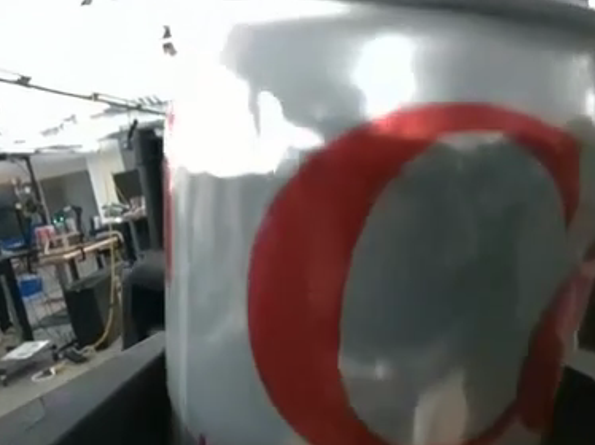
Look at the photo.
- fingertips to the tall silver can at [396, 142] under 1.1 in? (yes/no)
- No.
